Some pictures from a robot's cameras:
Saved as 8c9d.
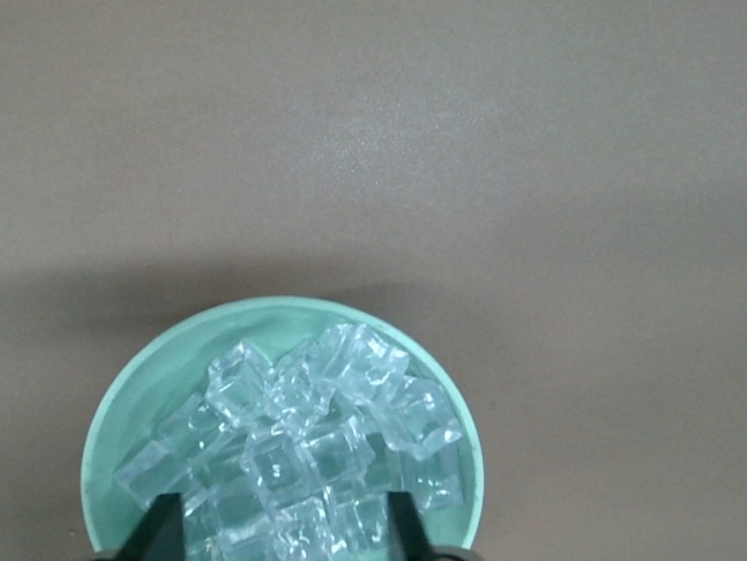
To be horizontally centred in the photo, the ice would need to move right.
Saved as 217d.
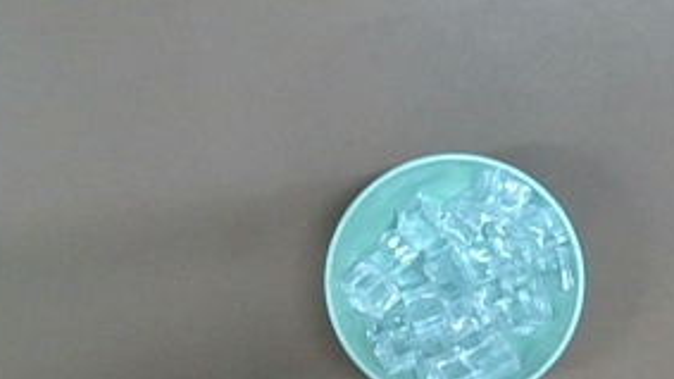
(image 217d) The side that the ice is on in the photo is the right.
